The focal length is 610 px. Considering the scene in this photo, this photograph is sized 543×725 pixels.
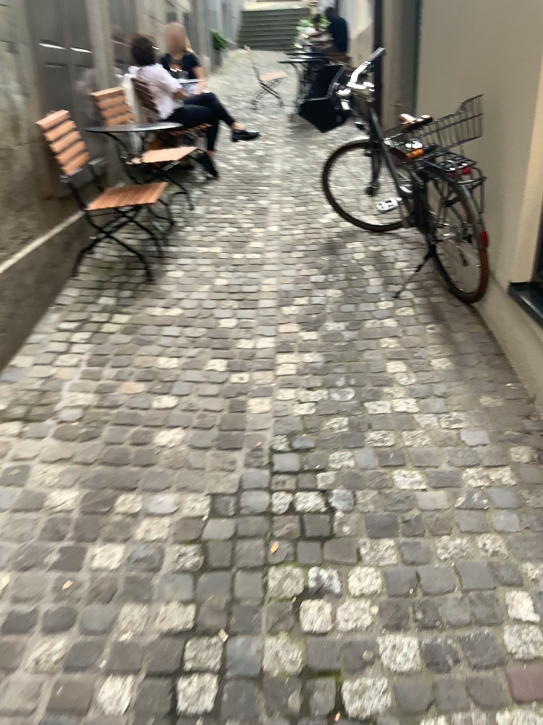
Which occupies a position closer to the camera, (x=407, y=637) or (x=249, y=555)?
(x=407, y=637)

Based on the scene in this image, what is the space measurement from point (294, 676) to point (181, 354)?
164 cm

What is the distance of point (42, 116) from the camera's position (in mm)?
3238

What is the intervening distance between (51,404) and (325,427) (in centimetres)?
111

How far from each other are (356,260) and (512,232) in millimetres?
1365

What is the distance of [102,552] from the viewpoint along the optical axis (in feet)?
5.90

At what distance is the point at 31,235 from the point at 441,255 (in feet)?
6.85

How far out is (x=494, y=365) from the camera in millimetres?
2592

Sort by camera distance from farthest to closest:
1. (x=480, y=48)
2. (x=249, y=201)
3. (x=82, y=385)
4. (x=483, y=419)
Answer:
(x=249, y=201)
(x=480, y=48)
(x=82, y=385)
(x=483, y=419)

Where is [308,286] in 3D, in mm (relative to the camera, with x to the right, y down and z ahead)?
(218, -392, 3475)

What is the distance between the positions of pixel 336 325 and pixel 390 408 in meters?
0.75

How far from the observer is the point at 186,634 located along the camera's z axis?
1566mm

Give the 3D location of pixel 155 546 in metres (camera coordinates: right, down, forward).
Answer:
(-0.34, 0.58, 1.82)

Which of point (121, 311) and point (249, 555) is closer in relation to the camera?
point (249, 555)

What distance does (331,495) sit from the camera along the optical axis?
199cm

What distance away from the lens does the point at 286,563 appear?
1.76m

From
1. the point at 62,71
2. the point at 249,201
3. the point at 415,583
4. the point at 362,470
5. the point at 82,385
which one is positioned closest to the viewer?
the point at 415,583

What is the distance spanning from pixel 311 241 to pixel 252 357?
5.14 feet

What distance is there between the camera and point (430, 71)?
12.9ft

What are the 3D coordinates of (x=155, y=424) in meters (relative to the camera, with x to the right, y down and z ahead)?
(-0.45, 0.27, 2.36)

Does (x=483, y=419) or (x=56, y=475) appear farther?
(x=483, y=419)

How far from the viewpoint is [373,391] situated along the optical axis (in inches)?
98.1

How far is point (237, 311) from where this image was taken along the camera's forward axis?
321cm
